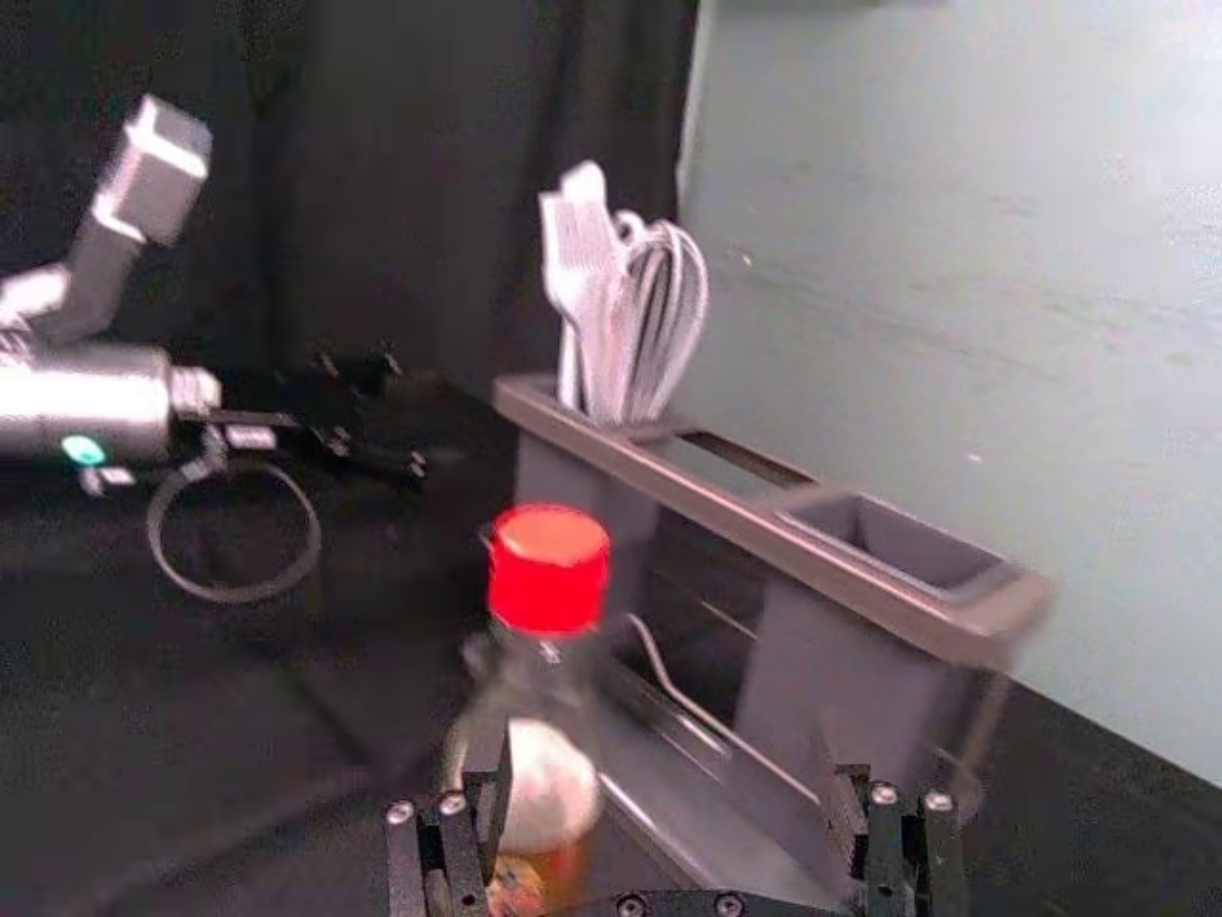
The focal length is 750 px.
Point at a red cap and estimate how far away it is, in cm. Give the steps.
Position in the image: (548, 549)
Edges: (546, 633), (551, 507)
Apparent size = √((551 − 546)² + (633 − 507)²) = 126 px
Real size ≈ 3.4 cm
Distance = focal length × real size / apparent size = 750 × 3.4 / 126 = 20.2 cm
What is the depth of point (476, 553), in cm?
51.5
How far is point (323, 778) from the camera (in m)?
0.327
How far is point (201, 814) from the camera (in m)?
0.305
